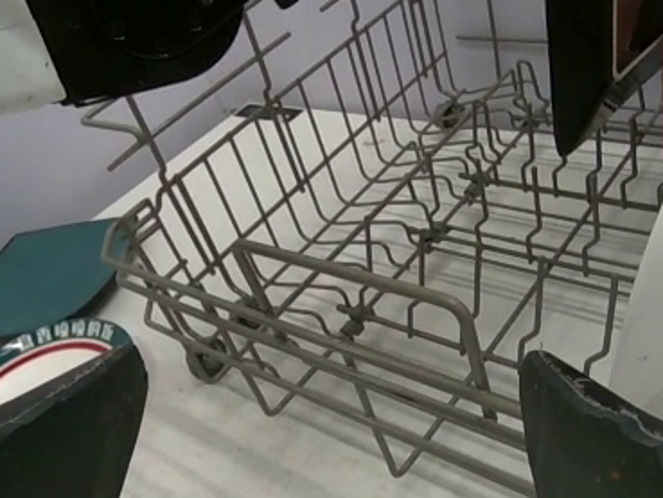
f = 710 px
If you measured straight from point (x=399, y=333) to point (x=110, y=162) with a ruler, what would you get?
548 mm.
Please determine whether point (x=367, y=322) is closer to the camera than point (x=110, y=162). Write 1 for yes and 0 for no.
1
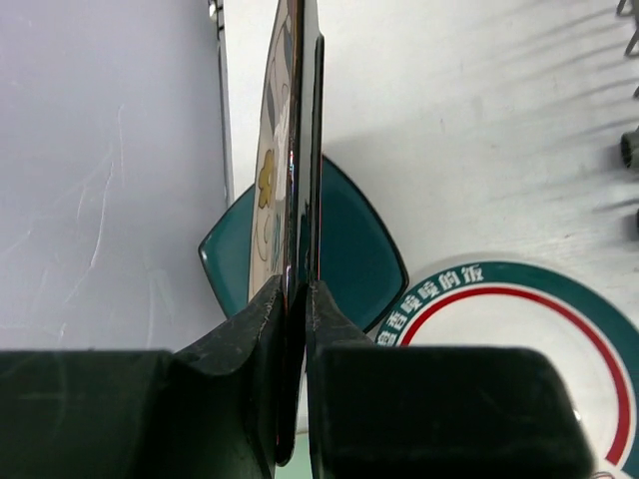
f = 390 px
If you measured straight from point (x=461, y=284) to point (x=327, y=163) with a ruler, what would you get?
160 mm.
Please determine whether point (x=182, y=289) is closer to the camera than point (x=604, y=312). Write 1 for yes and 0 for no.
0
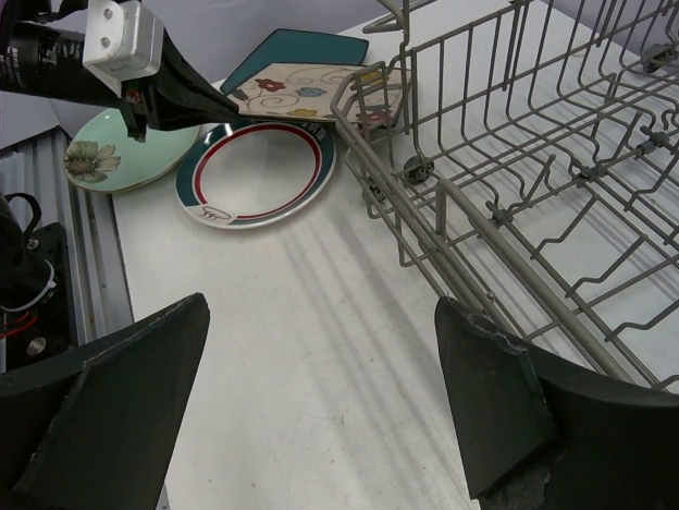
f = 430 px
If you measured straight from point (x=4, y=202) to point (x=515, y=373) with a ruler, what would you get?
491 mm.
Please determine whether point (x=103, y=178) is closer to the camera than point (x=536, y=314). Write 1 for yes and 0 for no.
0
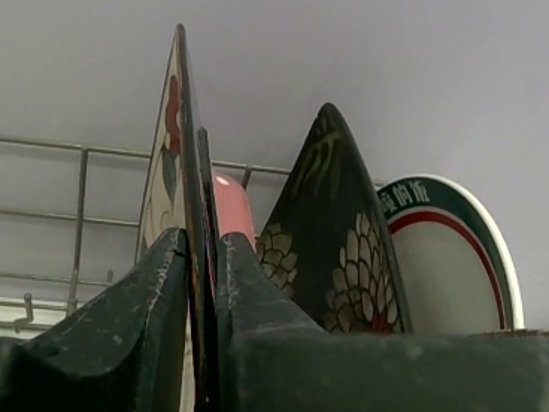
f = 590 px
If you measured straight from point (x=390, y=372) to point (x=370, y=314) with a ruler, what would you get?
273 mm.
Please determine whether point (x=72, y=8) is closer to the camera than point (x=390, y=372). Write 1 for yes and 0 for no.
0
